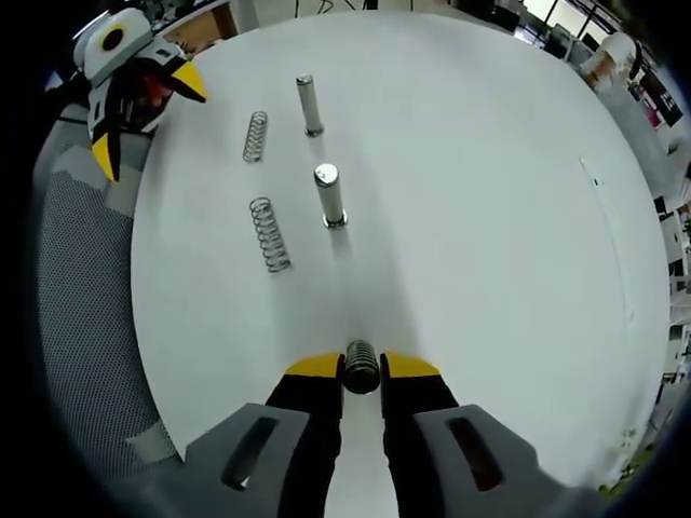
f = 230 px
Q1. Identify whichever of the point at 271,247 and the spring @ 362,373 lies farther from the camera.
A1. I'd go with the point at 271,247.

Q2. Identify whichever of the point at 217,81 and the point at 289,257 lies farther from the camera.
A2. I'd go with the point at 217,81.

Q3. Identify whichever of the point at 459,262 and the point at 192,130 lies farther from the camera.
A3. I'd go with the point at 192,130.

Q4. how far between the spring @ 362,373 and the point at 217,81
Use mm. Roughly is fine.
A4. roughly 373 mm

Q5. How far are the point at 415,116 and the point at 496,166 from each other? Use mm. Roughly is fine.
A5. About 89 mm.

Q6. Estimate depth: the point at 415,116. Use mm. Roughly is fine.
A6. It's 182 mm away.

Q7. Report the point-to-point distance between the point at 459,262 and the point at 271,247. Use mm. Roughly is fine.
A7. Estimated: 131 mm.

